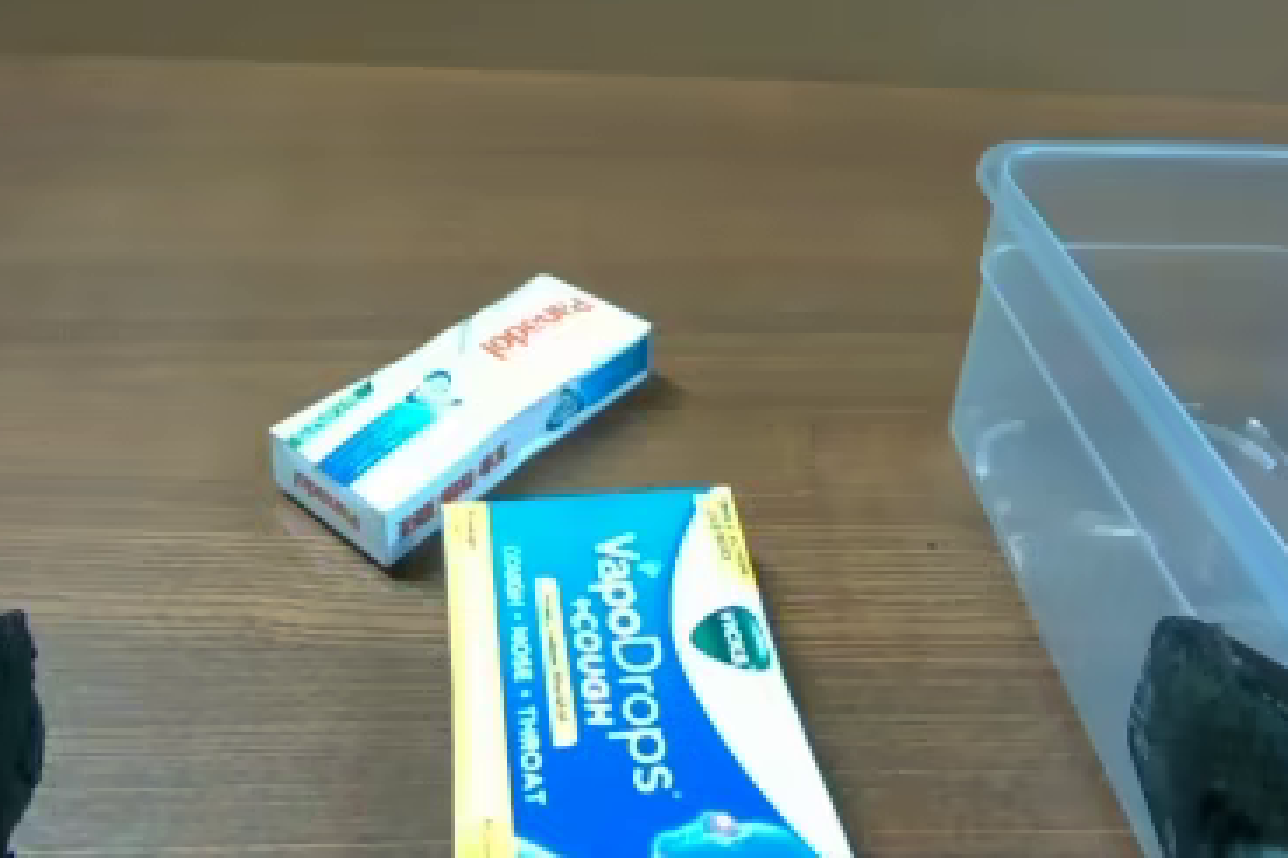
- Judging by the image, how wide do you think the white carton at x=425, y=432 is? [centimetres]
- ~4.6cm
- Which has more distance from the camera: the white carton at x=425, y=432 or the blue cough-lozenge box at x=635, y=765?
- the white carton
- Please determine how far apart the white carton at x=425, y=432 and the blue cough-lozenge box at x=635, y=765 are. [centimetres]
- ~12.0cm
